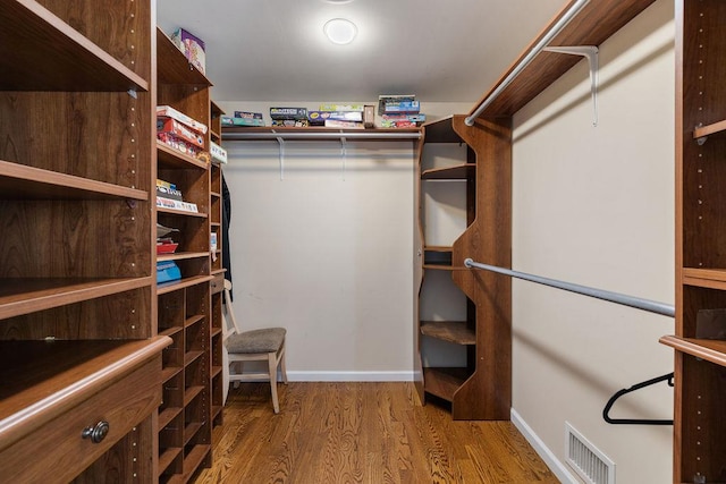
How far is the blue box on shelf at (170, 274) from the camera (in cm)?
133.9
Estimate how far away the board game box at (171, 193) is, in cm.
137.9
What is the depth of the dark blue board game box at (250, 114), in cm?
227.0
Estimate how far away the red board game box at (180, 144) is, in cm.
143.5
